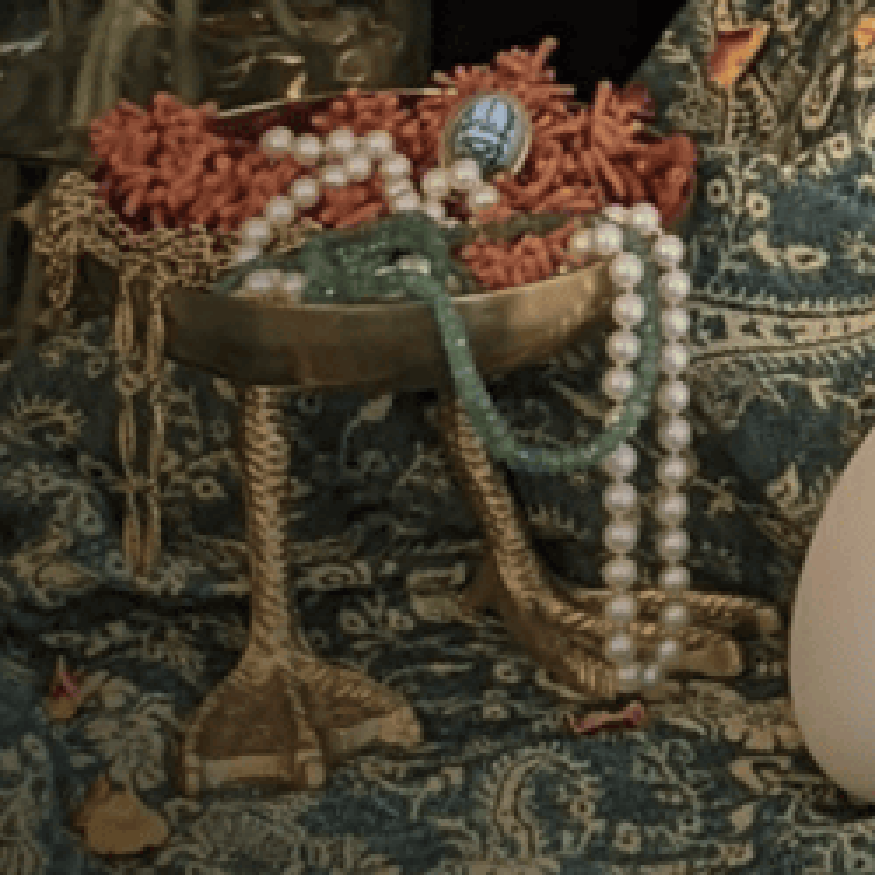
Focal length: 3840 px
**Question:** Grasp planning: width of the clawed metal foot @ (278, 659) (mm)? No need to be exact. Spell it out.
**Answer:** Fifty-three millimetres.

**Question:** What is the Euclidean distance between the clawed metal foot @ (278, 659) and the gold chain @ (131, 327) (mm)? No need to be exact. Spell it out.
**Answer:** One hundred millimetres.

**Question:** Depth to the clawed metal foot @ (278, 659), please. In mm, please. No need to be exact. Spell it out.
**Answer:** One thousand thirty-seven millimetres.

